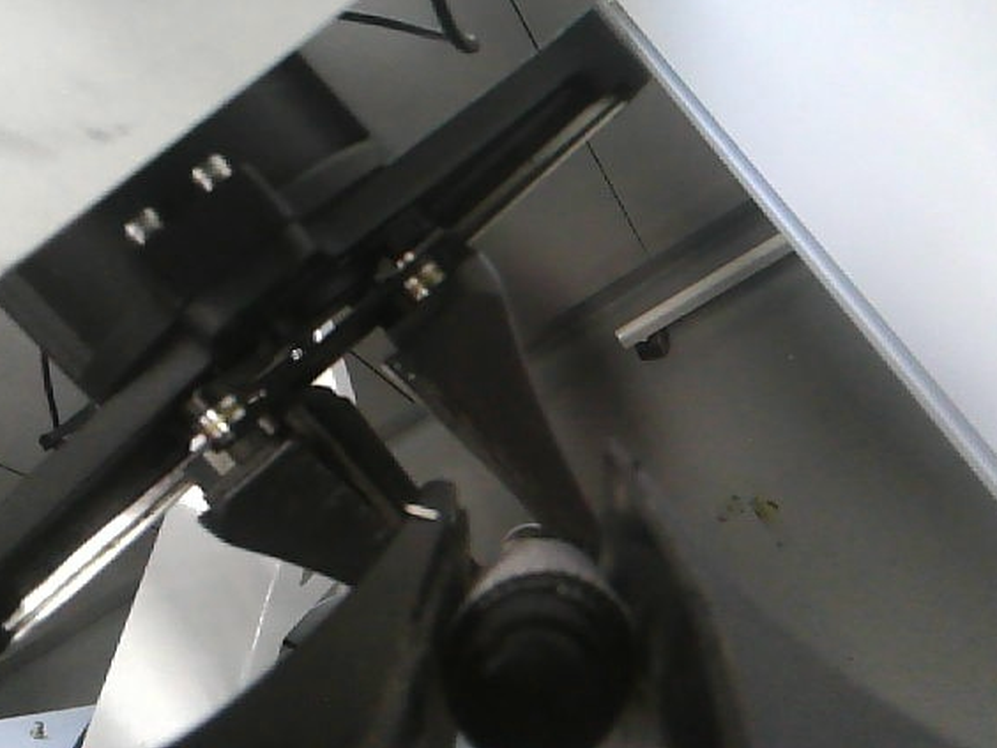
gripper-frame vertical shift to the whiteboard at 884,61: up 0.031 m
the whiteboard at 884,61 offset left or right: right 0.174 m
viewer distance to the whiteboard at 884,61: 0.436 m
